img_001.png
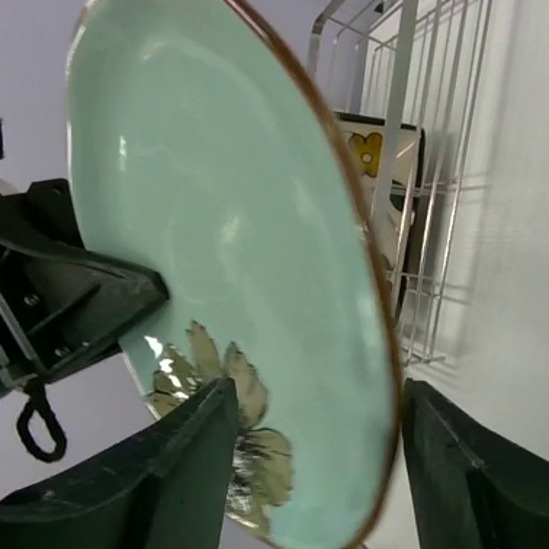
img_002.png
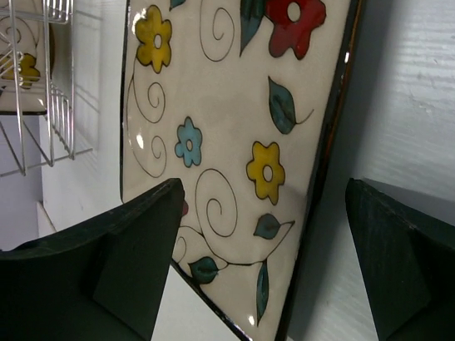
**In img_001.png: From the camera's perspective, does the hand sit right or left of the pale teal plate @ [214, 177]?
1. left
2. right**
2

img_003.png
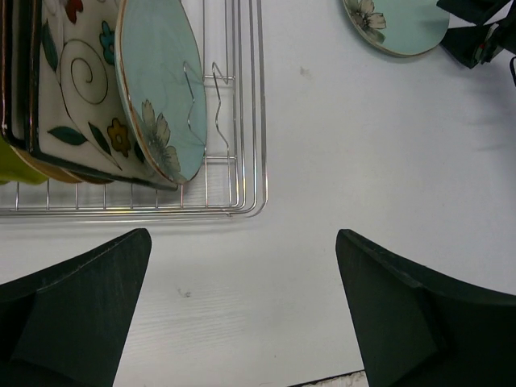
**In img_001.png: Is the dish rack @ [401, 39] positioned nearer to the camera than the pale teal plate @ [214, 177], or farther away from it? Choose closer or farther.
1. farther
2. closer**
1

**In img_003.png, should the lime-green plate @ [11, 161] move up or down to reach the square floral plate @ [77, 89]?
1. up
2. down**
1

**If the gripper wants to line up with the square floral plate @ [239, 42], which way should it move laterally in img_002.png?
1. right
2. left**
2

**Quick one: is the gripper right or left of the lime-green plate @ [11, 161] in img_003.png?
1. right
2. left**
1

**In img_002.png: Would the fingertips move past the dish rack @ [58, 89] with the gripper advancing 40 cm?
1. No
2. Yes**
2

